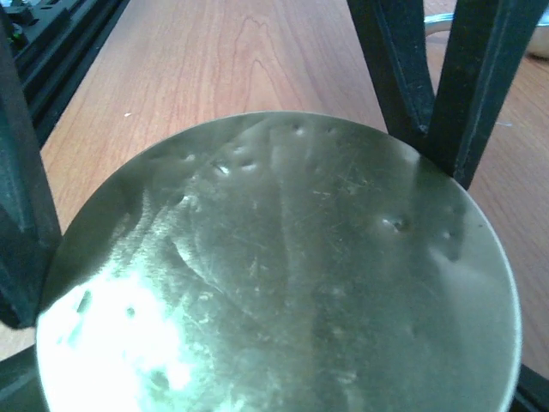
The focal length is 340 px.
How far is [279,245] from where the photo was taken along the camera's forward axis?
0.062 m

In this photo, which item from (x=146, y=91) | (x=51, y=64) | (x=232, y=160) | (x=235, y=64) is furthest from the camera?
(x=51, y=64)

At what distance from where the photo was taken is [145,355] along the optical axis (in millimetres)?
50

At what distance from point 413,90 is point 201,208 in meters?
0.056

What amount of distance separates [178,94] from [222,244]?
0.596 ft

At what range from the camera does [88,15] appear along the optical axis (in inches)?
13.58

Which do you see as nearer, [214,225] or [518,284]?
[214,225]

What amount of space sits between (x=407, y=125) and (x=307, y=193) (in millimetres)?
31

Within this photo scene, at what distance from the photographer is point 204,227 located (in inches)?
2.55

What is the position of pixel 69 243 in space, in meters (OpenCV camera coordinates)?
(-0.039, 0.007, 0.063)

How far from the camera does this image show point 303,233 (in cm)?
6.3

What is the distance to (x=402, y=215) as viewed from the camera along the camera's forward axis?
2.56 inches

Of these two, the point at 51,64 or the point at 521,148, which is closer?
the point at 521,148

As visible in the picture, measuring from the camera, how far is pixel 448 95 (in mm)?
63

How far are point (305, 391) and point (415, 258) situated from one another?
29 millimetres

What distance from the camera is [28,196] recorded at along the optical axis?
62 mm

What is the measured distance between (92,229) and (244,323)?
0.036 metres

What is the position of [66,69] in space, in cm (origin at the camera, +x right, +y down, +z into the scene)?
(-18.1, -11.8, 28.8)

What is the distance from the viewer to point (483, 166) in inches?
6.66

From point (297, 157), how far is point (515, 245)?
0.115 metres

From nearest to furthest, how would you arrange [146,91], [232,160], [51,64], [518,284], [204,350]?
[204,350] < [232,160] < [518,284] < [146,91] < [51,64]

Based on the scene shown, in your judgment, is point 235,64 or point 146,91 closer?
point 146,91

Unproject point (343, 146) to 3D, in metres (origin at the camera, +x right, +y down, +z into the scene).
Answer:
(0.016, -0.014, 0.077)
